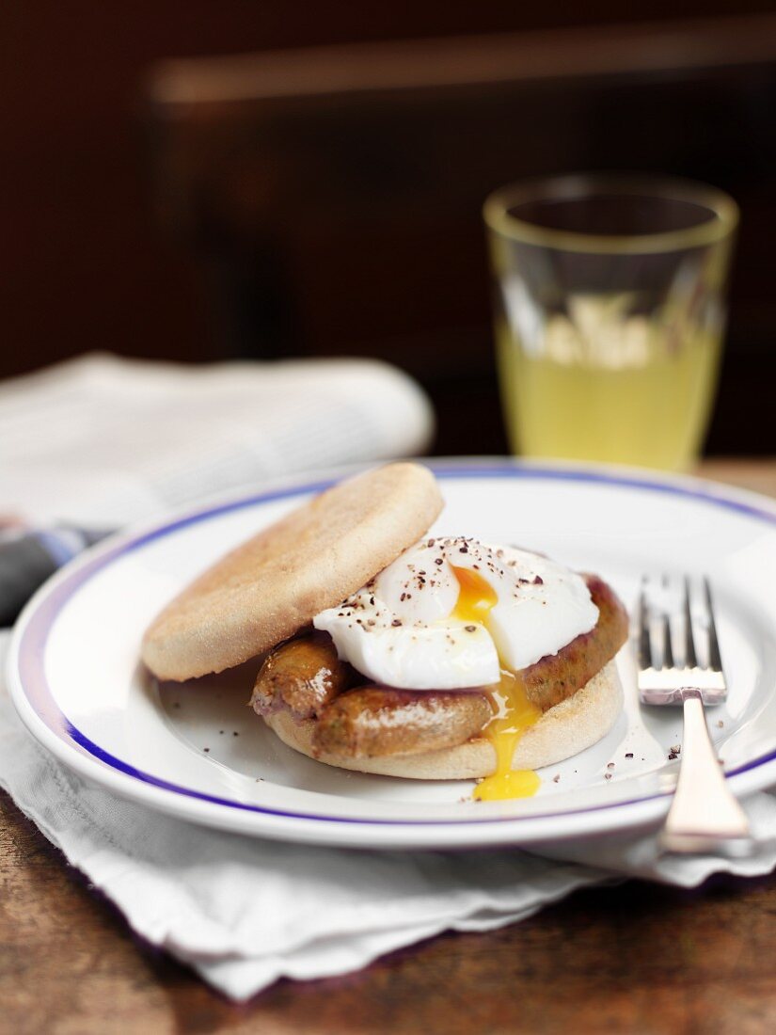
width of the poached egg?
About 0.068 m, judging by the image.
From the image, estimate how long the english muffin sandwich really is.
Best guess, 0.121 m.
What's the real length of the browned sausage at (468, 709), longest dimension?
I'd say 0.086 m.
